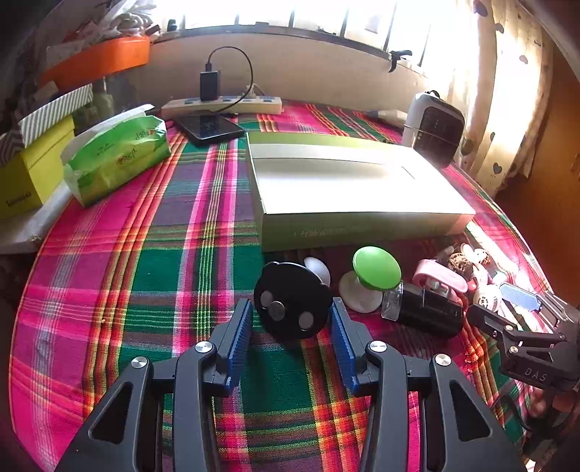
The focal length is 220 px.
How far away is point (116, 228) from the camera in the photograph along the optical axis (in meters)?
0.16

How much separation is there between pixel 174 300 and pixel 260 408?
84 mm

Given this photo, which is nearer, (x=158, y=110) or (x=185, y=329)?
(x=185, y=329)

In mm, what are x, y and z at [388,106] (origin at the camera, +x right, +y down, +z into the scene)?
(306, -436, 543)

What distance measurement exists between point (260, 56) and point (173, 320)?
601mm

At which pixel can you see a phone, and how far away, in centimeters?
(210, 127), 29.1 centimeters

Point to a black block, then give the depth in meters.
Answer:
[427, 309], 0.122 meters

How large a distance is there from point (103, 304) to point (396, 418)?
175 mm

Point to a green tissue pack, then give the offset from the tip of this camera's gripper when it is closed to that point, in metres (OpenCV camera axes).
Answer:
(116, 153), offset (-0.195, -0.140, 0.047)

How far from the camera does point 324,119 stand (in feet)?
1.39

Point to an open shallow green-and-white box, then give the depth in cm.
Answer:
(348,189), 23.1 cm

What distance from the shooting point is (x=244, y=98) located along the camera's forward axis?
389 mm

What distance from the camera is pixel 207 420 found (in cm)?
4.5

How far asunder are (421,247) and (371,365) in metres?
0.16

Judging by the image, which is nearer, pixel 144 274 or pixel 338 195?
pixel 144 274

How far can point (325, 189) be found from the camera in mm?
224

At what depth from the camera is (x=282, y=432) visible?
0.09 m

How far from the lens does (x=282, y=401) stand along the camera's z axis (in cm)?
9.8

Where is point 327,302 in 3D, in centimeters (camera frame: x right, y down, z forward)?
(1.9, 2.8, 11.0)

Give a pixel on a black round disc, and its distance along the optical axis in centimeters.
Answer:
(293, 300), 11.3 centimeters

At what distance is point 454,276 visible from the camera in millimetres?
140

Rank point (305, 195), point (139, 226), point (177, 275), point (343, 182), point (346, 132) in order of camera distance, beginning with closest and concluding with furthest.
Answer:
1. point (177, 275)
2. point (139, 226)
3. point (305, 195)
4. point (343, 182)
5. point (346, 132)

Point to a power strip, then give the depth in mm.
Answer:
[221,104], 361 mm
